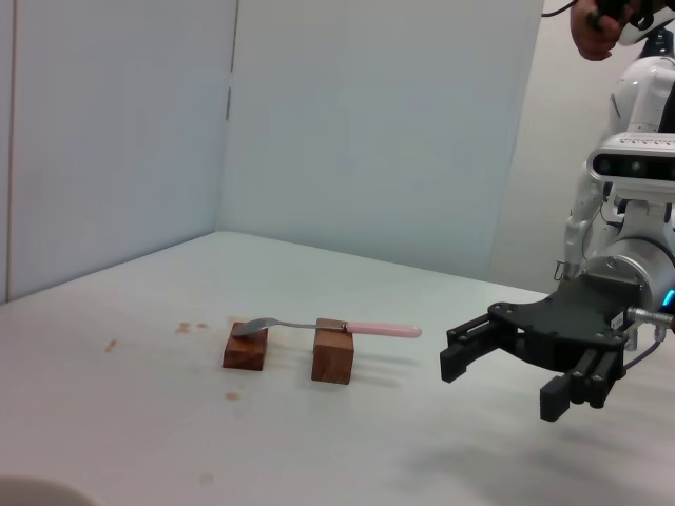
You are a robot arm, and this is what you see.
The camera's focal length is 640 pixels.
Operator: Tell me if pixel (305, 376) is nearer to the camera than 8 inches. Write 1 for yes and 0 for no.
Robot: 0
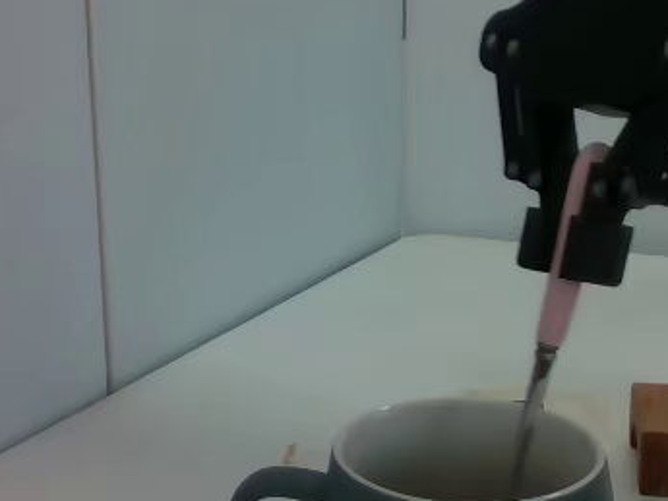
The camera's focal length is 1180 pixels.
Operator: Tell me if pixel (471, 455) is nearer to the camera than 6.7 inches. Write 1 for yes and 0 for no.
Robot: 0
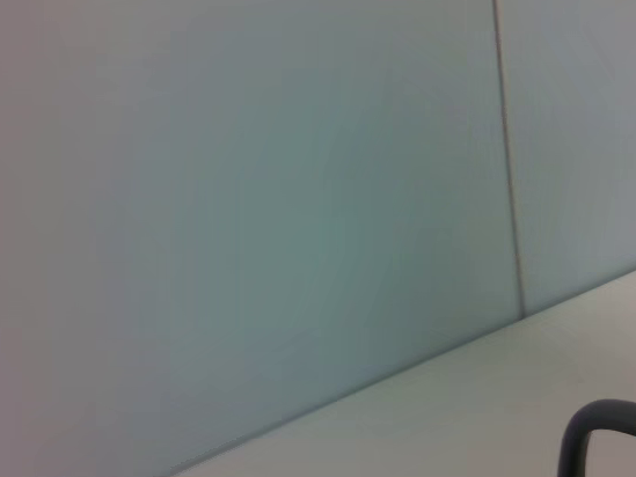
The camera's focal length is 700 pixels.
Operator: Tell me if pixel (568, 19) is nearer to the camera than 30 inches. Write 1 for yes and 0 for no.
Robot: 1
